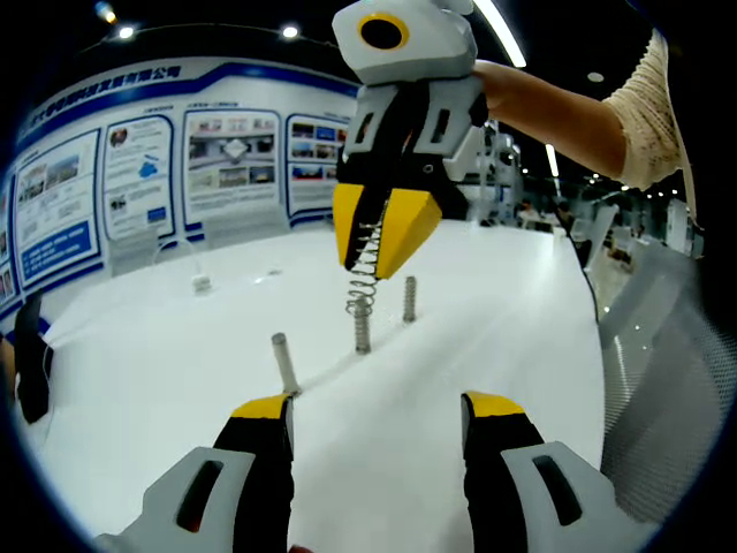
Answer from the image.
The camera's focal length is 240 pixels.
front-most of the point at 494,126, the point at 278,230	The point at 278,230
